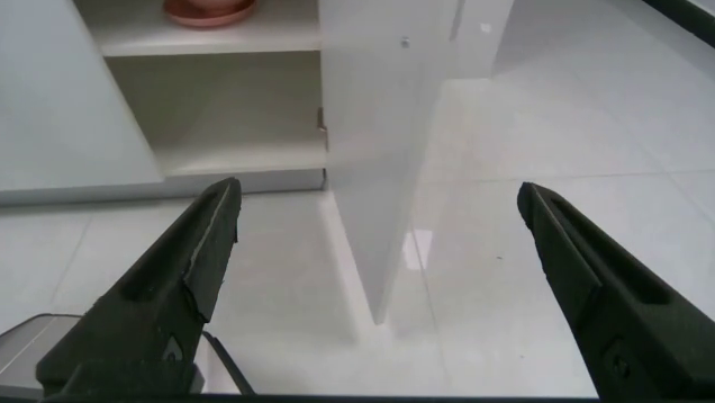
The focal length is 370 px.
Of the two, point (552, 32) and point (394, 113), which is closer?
point (394, 113)

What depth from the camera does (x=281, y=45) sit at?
629 millimetres

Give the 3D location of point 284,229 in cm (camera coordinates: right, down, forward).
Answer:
(-17.3, 6.6, 86.8)

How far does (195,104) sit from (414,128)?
81.5 cm

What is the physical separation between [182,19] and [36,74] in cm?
25.3

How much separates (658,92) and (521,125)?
572 mm

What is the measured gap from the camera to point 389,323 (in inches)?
28.93

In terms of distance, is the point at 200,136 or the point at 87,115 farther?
the point at 200,136

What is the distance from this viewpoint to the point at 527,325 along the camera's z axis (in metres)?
0.744

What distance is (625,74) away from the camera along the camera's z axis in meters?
1.324

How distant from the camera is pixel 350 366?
68.4 cm

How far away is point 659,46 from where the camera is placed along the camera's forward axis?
4.768 feet

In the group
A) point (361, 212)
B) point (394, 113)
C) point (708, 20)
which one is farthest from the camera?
point (708, 20)

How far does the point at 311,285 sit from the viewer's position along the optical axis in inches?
30.78

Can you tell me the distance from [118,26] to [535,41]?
1.430m

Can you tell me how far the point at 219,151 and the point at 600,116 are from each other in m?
1.161

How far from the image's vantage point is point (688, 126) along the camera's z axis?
1.160m

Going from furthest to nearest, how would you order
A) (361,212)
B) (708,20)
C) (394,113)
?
1. (708,20)
2. (361,212)
3. (394,113)

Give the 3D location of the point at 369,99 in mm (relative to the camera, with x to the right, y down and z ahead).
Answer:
(13, -116, 418)

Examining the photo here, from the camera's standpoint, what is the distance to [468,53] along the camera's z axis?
1.233 metres

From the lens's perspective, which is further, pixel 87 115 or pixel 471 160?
pixel 471 160

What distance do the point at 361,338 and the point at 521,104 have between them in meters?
0.924

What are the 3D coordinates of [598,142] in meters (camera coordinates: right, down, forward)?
(0.725, -0.178, 1.098)
